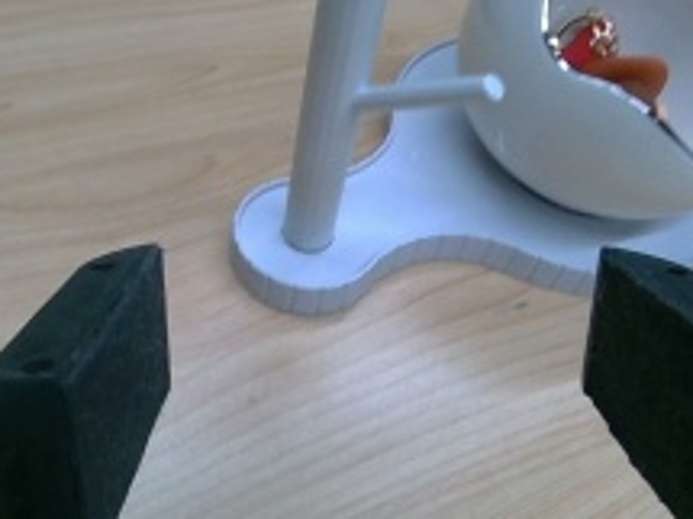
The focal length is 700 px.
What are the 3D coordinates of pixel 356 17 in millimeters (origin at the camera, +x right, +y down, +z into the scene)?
(2, -67, 194)

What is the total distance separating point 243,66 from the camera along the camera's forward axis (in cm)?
35.2

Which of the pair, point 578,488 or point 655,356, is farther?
point 578,488

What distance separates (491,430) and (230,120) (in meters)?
0.18

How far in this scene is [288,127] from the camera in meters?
0.33

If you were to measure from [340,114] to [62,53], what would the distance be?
18.6 cm

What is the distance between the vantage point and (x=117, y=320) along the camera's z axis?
0.266ft

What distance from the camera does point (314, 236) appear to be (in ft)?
0.87

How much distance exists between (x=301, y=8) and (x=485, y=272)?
0.642ft

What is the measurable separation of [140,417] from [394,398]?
17.1 centimetres

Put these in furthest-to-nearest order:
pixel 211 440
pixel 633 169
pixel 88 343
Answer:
1. pixel 633 169
2. pixel 211 440
3. pixel 88 343

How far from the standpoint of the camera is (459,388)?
259 millimetres

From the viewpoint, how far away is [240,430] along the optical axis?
0.23m

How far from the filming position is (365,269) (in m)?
0.27

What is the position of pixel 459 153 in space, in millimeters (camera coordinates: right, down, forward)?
(51, -49, 323)

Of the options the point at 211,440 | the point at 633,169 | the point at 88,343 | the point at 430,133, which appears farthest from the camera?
the point at 430,133

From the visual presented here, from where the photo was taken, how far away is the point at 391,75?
37.0 cm

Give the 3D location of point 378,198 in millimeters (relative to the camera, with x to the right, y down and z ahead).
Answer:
(13, -26, 295)

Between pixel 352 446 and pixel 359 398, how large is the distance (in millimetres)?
18

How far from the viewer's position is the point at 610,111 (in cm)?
23.8

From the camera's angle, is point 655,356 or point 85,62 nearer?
point 655,356

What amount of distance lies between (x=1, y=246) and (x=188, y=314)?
0.08 meters

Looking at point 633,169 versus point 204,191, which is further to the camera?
point 204,191
